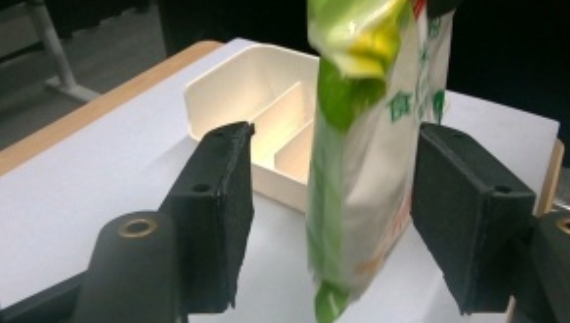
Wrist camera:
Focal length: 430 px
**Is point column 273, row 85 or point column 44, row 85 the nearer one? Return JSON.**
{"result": "point column 273, row 85"}

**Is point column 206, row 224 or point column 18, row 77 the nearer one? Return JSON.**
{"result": "point column 206, row 224"}

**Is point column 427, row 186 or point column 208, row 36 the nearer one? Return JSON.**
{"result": "point column 427, row 186"}

